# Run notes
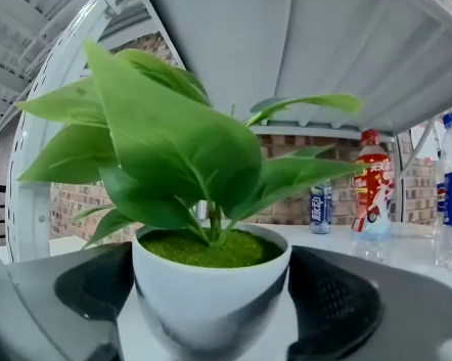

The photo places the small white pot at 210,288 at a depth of 1.9 in.
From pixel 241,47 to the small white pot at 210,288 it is 14.8 in.
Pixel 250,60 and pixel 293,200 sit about 21.4 in from each other.
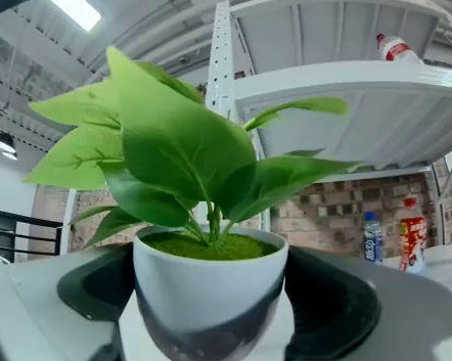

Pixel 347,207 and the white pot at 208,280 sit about 32.7 in from each other.
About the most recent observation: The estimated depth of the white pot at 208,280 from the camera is 2.1 in.
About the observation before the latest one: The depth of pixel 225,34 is 8.8 in.
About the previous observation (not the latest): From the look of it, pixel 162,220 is 2.8 in from the camera.
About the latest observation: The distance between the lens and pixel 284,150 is 18.7 in.
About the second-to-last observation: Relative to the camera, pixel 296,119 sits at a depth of 22.7 in.
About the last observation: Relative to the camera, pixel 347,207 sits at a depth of 25.1 in.
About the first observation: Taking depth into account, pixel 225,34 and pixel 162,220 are 13.2 in apart.
